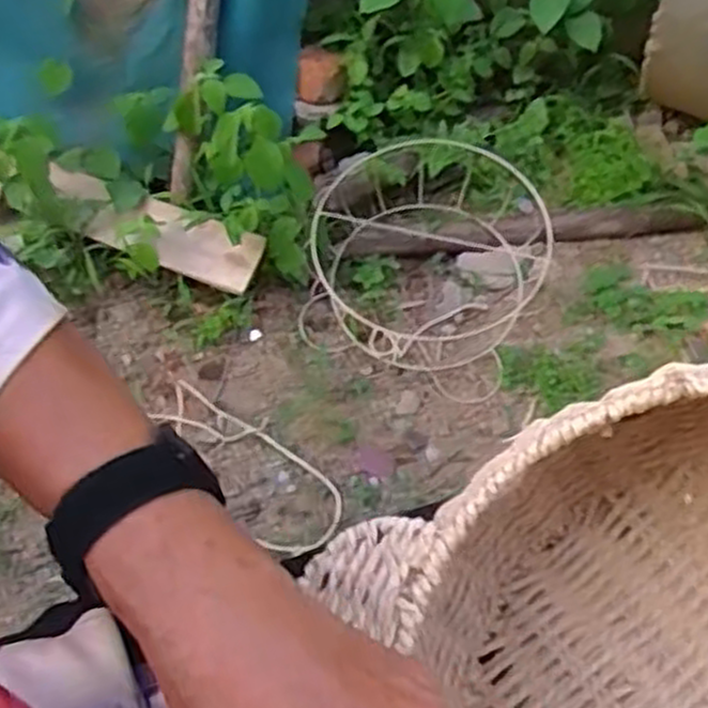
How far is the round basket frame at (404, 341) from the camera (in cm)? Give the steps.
Edge pixels: (472, 143), (387, 366)
Real size ≈ 30.5 cm
Size in the image = √((472 − 387)² + (366 − 143)²) = 239 px
Focal length ≈ 840 px
Distance = focal length × real size / size in the image = 840 × 30.5 / 239 = 107.2 cm
